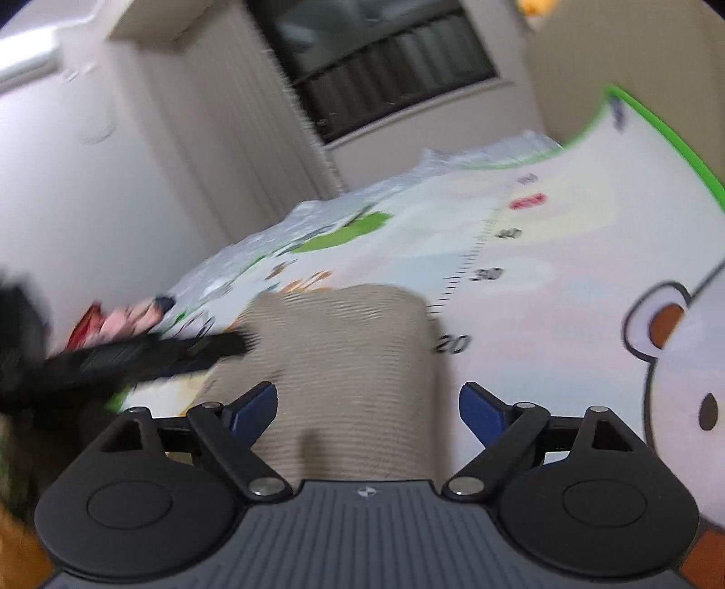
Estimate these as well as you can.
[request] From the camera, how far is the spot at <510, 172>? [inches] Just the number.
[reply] 22
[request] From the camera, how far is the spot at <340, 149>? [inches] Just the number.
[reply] 82
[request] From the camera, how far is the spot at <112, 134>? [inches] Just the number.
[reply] 55
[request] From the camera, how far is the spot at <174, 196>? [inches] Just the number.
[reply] 71
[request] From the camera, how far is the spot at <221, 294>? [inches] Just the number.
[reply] 31
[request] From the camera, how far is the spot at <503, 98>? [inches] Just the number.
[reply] 61
